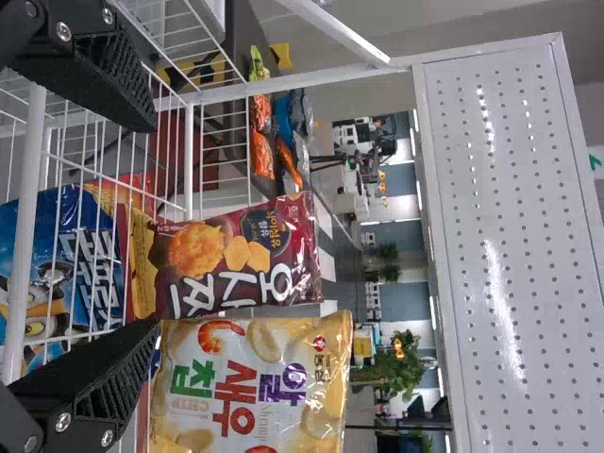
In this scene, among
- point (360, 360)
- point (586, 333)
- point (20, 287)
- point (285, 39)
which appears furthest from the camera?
point (360, 360)

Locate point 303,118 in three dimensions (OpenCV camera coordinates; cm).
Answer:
(-1.3, -51.0, 178.5)

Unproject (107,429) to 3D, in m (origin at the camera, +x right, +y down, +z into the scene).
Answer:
(-0.059, 0.061, 0.109)

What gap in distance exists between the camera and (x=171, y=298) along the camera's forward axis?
0.418m

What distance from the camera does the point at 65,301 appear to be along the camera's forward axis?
1.426 ft

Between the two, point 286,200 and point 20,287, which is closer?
point 20,287

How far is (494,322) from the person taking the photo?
426 mm

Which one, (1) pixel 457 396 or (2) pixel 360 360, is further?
(2) pixel 360 360

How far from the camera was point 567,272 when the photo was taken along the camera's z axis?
418 mm

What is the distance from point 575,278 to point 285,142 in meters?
1.453

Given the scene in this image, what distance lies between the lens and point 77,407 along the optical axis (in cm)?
10.2

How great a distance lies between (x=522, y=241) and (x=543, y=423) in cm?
19.9

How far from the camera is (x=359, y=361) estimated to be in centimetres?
724.5

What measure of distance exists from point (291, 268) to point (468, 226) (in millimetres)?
228

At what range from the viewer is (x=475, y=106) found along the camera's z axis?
0.480 meters

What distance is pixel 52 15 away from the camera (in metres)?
0.095

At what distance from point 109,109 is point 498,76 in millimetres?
495

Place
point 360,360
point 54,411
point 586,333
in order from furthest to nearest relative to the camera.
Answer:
point 360,360, point 586,333, point 54,411

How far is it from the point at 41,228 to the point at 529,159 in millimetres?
577

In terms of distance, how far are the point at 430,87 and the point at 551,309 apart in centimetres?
31.3

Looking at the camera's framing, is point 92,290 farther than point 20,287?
Yes

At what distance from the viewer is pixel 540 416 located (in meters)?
0.398

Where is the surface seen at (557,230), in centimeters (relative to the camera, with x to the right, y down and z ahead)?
(29.2, 0.7, 42.9)
